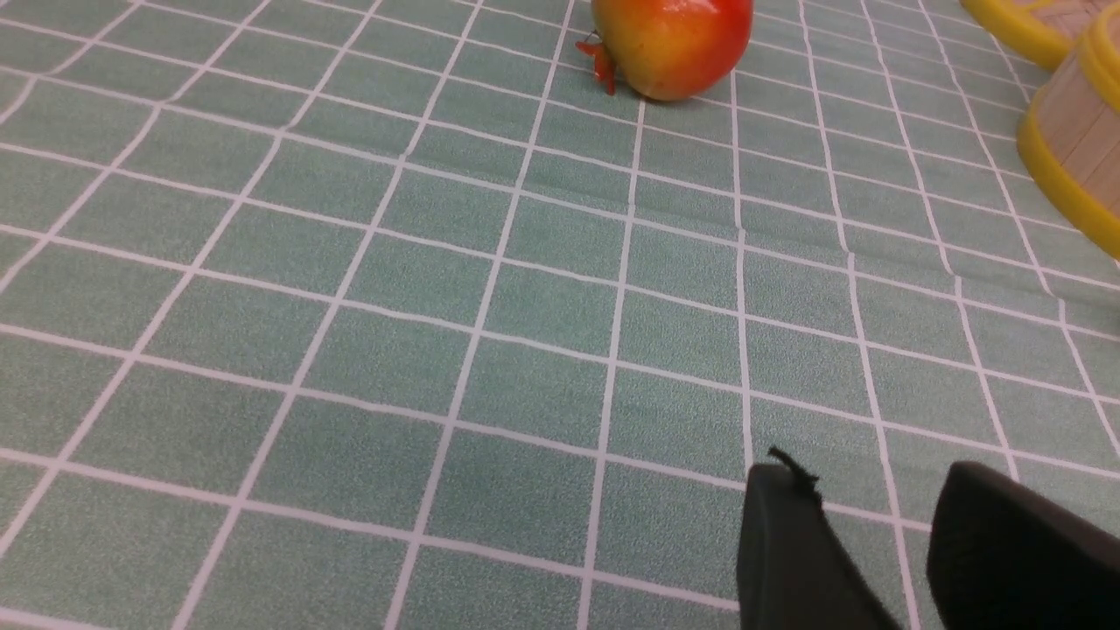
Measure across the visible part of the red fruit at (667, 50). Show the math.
True size ≈ 8.0 cm
Edge pixels: (581, 50), (745, 50)
Size in the image = 745 − 581 = 164 px
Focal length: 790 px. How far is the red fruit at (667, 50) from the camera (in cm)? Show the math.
Depth = focal length × true size / size in the image = 790 × 8.0 / 164 = 38.5 cm
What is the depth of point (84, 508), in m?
0.204
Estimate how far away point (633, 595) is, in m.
0.218
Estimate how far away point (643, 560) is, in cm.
22.6
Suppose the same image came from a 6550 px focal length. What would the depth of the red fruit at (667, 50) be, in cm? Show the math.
Depth = focal length × true size / size in the image = 6550 × 8.0 / 164 = 319.5 cm
